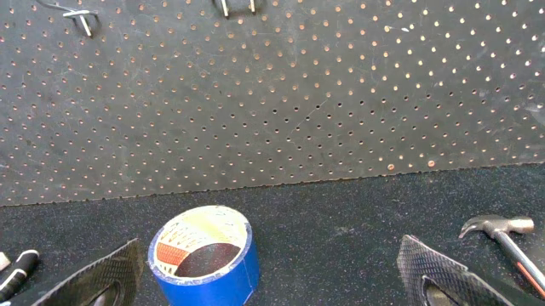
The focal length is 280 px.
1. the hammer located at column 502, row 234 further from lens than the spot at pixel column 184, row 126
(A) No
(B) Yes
A
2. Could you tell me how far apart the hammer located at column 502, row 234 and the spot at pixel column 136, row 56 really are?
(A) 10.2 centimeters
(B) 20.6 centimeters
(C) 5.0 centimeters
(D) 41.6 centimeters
D
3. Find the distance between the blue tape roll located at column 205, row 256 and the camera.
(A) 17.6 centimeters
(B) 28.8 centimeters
B
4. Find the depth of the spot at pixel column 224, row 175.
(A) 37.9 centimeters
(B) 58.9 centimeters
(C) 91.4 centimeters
A
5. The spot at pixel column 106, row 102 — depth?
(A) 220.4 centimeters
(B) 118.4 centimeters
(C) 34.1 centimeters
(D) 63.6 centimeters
C
